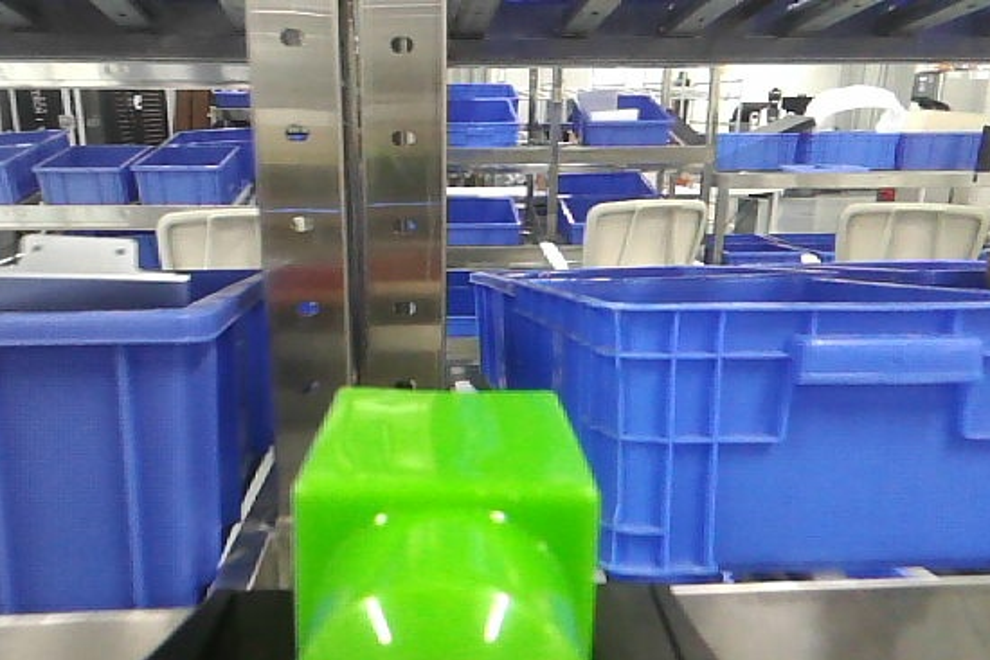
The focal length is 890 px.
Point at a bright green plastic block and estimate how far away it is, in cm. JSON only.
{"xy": [441, 520], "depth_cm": 8.6}
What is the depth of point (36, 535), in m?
0.45
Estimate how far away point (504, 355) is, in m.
0.75
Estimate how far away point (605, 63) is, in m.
0.99
